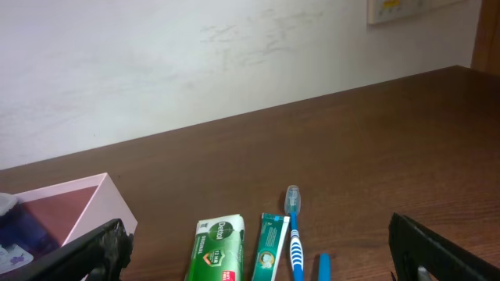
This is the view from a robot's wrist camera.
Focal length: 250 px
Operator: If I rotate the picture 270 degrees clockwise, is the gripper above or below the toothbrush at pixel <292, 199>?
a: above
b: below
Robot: b
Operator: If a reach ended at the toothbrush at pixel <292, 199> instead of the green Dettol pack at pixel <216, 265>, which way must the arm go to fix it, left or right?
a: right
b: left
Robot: b
